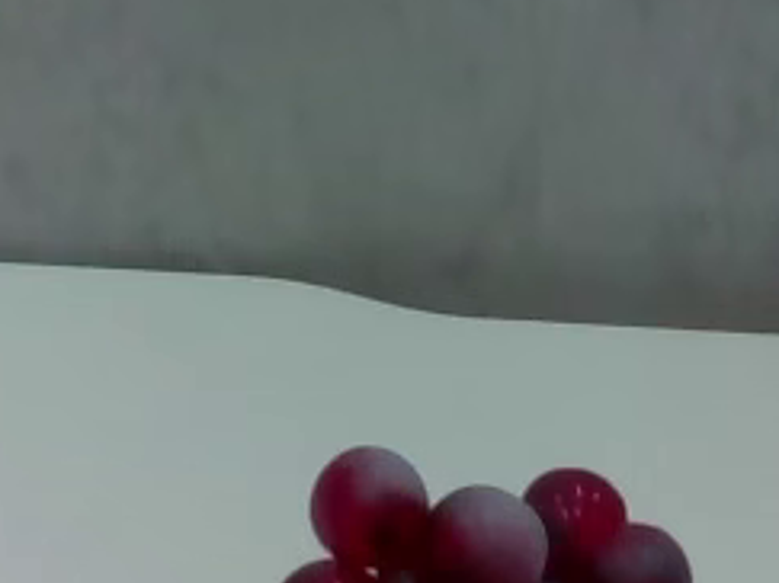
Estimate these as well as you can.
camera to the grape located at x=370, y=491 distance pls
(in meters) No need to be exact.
0.29
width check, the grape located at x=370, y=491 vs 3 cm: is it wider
no
